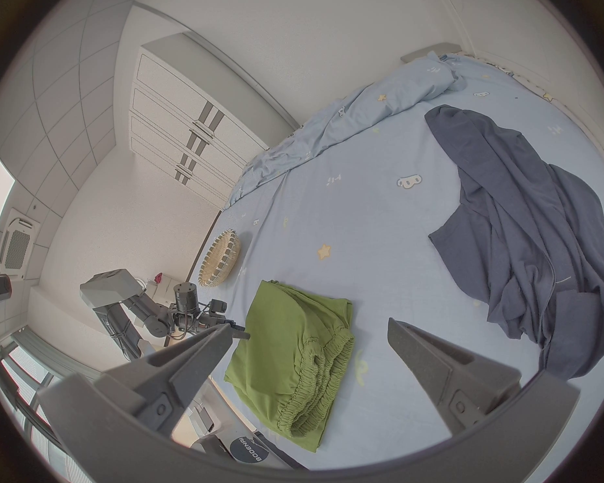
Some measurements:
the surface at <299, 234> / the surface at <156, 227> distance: 3.510 metres
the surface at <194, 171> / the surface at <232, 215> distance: 1.297 metres
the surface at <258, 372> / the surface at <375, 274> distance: 0.275 metres
